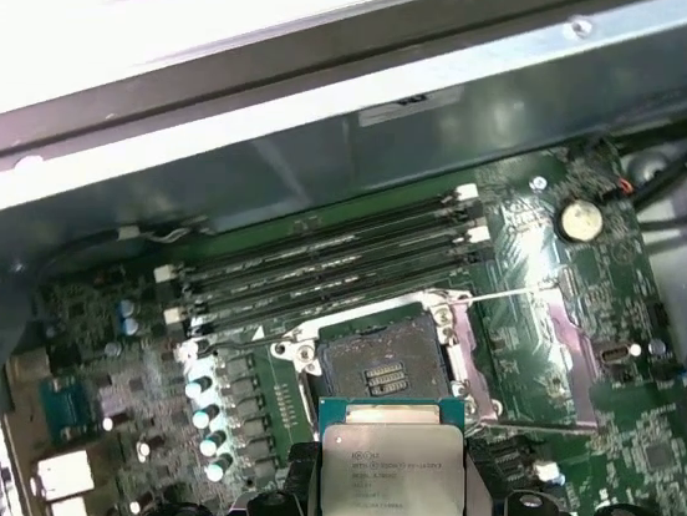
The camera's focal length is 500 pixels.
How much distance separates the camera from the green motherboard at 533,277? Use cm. approx. 24.3 centimetres
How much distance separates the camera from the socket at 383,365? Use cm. approx. 24.1 centimetres
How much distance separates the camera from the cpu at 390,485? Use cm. approx. 14.5 centimetres
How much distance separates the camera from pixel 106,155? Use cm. approx. 10.1 centimetres
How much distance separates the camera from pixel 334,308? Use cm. approx. 24.5 centimetres
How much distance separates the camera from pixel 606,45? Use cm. approx. 9.8 centimetres
